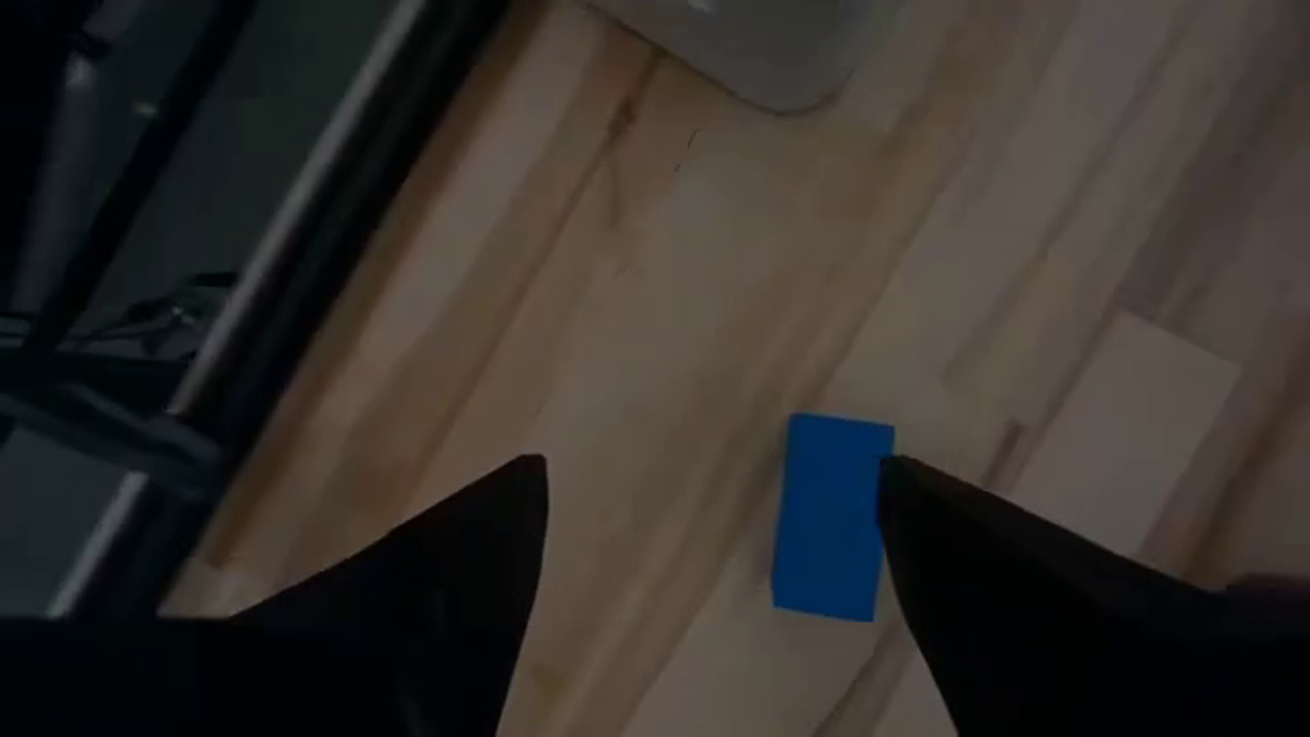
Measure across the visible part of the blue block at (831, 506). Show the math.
Real span ≈ 6.2 cm
Edge pixels: (823, 617), (839, 419)
Apparent span = √((839 - 823)² + (617 - 419)²) = 199 px
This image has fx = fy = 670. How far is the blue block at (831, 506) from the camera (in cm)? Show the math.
Distance = focal length × real span / apparent span = 670 × 6.2 / 199 = 20.9 cm
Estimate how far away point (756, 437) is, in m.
0.236
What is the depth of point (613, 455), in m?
0.242
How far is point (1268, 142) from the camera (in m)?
0.221
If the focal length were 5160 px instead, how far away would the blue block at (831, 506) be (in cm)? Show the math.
Distance = focal length × real span / apparent span = 5160 × 6.2 / 199 = 160.8 cm
